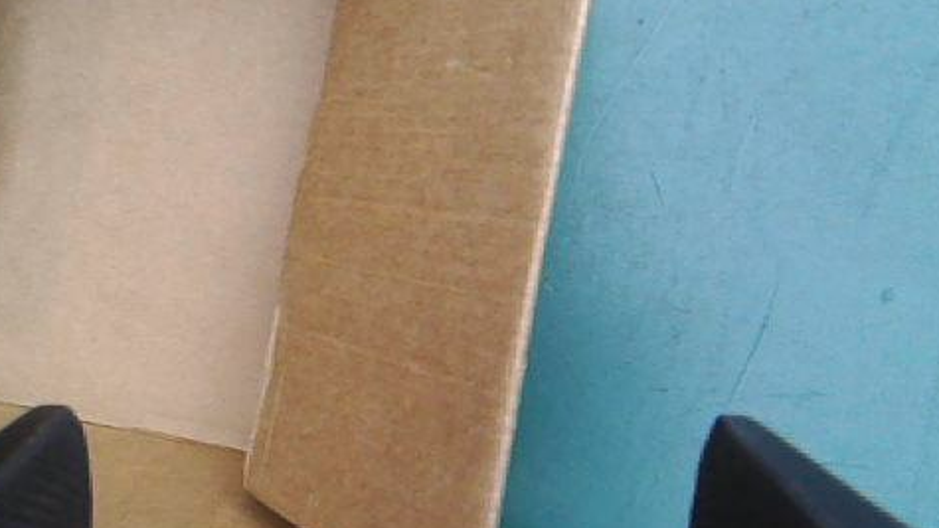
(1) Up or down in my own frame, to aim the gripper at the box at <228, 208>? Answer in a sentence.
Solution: In the gripper's own frame, pointing straight at the box at <228, 208> requires the gripper to move down.
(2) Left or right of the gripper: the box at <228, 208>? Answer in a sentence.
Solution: To grasp the box at <228, 208>, the jaws have to slide left.
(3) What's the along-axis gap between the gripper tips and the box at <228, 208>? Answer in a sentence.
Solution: In the gripper's forward direction, the gap from the tips to the box at <228, 208> measures 21.3 cm.
